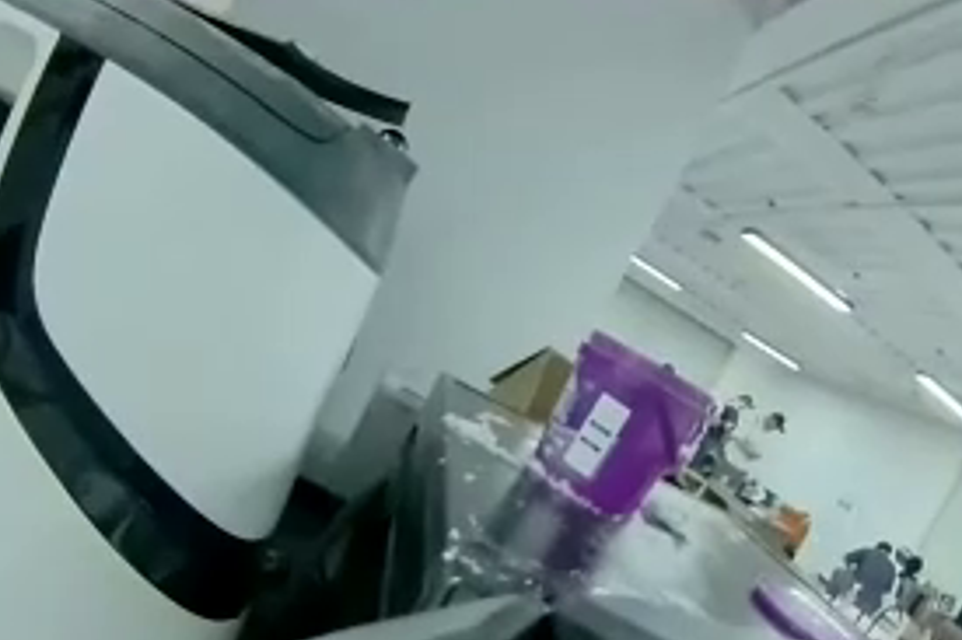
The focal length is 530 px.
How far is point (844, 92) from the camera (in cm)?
216.2
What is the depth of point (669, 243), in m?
5.01
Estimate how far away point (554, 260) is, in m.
1.74
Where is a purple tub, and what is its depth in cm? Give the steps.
Pixel: (627, 424)
Opposite edges: (564, 404), (683, 463)
Apparent size = √((683 - 564)² + (463 - 404)²) = 133 px
Real size ≈ 14.3 cm
Distance = focal length · real size / apparent size = 530 · 14.3 / 133 = 57.0 cm
